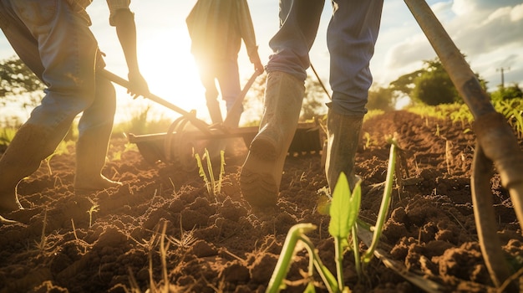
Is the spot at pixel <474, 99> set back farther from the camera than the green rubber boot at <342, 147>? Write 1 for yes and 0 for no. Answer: 0
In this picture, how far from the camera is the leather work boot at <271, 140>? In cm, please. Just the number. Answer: 121.6
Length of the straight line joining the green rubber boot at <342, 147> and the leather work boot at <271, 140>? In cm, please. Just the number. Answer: 23.6
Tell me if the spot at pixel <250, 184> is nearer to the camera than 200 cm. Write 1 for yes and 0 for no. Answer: 1
